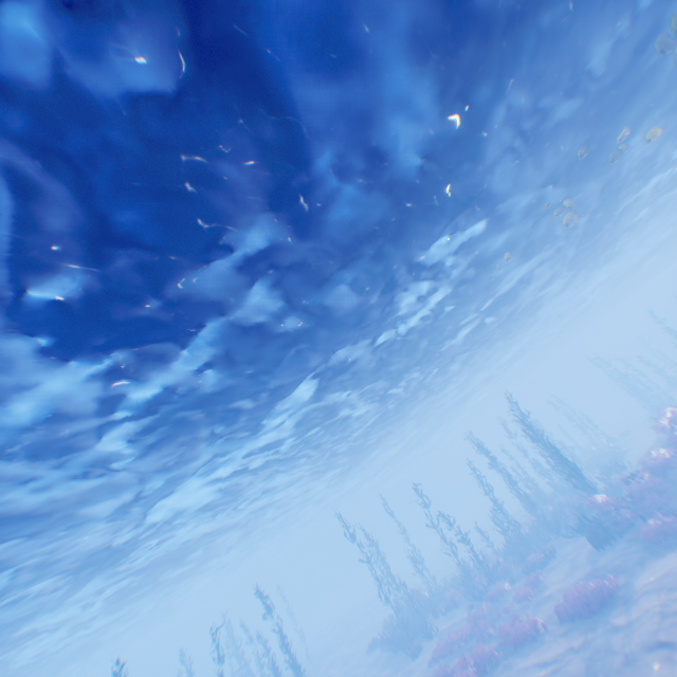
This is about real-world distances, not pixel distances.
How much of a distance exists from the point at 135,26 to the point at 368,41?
3.65 m

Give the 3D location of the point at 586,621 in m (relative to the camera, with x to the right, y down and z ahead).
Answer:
(9.13, 10.41, 12.45)

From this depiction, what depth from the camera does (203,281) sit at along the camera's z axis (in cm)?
782

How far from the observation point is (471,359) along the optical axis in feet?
96.0

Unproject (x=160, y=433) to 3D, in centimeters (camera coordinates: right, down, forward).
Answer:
(-616, 327, 1170)

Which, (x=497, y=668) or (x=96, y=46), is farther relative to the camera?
(x=497, y=668)

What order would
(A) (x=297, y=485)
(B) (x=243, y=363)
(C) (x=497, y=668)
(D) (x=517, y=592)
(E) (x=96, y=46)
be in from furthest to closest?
(A) (x=297, y=485)
(D) (x=517, y=592)
(C) (x=497, y=668)
(B) (x=243, y=363)
(E) (x=96, y=46)

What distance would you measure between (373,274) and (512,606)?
18373mm

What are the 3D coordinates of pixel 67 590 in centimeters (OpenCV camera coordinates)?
(-1509, 1403, 1883)

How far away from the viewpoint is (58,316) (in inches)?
260

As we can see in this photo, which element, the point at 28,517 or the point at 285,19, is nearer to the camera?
the point at 285,19

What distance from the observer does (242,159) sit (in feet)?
20.3

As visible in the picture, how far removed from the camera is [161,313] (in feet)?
25.8

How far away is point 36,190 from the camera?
4.96m

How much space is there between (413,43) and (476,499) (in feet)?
242

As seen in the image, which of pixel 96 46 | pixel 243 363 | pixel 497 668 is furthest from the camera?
pixel 497 668

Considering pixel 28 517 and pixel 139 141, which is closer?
pixel 139 141

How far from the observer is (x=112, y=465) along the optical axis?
1166cm

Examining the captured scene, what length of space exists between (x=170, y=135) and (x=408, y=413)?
1204 inches

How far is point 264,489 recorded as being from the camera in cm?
2520

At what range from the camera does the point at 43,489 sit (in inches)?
416

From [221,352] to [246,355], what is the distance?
997 millimetres

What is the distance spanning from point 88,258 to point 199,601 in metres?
75.6
